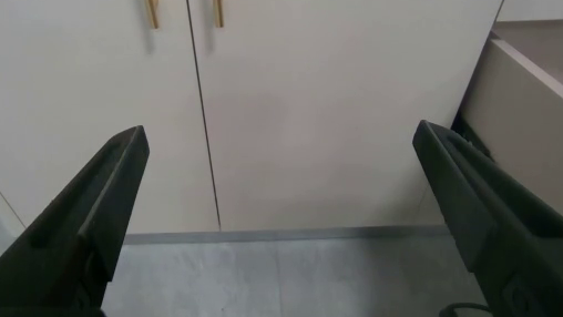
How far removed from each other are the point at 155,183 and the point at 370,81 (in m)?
0.408

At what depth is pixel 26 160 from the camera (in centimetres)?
57.7

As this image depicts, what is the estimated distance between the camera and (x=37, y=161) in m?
0.582

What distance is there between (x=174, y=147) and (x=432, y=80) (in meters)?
0.419

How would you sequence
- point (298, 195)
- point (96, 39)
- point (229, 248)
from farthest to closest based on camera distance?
1. point (229, 248)
2. point (298, 195)
3. point (96, 39)

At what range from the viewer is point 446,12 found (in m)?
0.484

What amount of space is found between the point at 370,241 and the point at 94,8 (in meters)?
0.758

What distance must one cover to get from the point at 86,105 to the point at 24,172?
0.656ft

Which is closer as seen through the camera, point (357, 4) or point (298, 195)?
point (357, 4)

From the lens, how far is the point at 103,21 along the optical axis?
43.9cm

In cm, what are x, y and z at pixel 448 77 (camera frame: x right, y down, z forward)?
(24.7, -12.2, 55.3)

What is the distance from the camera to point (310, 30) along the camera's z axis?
0.481m

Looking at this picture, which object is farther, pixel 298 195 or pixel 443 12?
pixel 298 195

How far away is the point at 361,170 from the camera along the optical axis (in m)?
0.673

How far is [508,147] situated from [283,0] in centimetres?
36.8

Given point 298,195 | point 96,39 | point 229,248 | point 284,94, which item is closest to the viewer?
point 96,39

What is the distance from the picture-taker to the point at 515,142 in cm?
50.6

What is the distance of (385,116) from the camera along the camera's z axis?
0.592m

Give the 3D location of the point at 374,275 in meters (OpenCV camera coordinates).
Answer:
(0.207, 0.263, 0.834)

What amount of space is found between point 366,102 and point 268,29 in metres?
0.195

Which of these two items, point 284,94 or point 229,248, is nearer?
point 284,94

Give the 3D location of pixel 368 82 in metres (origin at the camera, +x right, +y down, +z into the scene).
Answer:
(0.128, -0.113, 0.545)

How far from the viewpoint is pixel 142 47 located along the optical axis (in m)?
0.470
